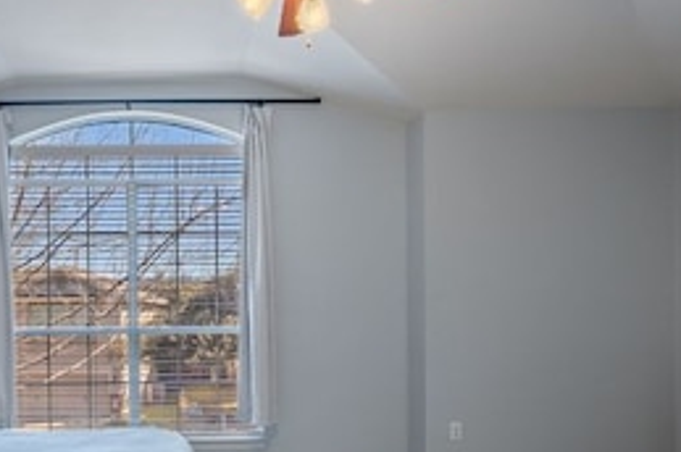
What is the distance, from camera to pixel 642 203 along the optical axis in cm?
557

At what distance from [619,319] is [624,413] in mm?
631

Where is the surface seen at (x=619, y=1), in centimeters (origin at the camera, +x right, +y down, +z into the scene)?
(132, -108, 428)

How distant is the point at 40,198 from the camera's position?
16.4 feet

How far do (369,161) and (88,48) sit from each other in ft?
6.88

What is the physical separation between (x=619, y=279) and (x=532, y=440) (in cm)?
122

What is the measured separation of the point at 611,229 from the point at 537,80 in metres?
1.18

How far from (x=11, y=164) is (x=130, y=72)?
42.7 inches

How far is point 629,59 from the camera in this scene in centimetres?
486

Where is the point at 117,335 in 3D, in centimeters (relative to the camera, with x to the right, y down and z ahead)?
(-160, 77, 504)

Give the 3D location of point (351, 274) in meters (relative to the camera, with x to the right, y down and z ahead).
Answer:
(0.04, 0.36, 5.33)

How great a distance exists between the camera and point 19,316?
192 inches

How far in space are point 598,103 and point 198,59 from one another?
2.65 metres

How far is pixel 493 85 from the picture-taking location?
507cm

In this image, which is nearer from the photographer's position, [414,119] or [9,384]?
[9,384]

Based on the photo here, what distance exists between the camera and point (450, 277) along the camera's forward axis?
5.19 metres

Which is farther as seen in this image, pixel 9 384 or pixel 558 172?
pixel 558 172

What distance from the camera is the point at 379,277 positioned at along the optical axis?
5378mm

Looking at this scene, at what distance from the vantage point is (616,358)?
5.38m

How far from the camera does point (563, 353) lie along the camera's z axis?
5321 millimetres
